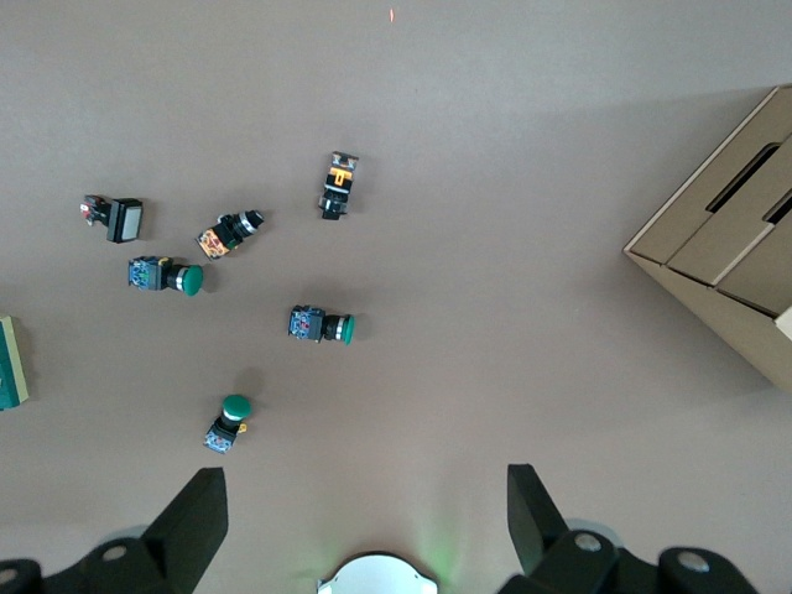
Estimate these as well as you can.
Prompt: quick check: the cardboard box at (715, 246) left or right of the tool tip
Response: Looks like right.

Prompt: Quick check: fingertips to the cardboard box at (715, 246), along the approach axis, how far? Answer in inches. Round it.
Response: Looks like 12 inches.

